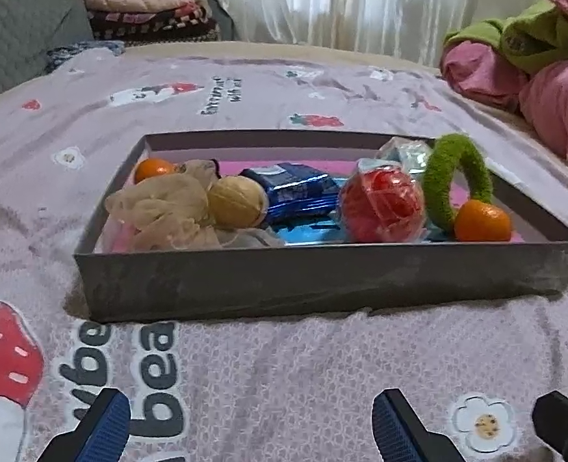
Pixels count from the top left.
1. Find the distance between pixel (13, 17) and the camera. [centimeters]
89.4 centimeters
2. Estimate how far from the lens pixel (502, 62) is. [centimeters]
89.2 centimeters
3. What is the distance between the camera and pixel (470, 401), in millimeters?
152 millimeters
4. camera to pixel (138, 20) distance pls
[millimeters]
1650 millimeters
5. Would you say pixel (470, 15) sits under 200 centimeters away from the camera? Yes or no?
no
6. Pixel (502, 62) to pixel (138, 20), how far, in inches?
61.6 inches
